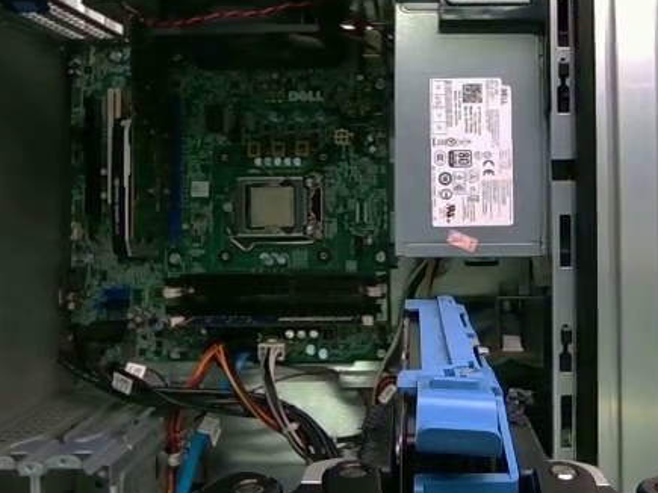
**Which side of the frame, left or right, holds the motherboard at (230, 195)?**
Left.

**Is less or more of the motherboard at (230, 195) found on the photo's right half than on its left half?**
Less.

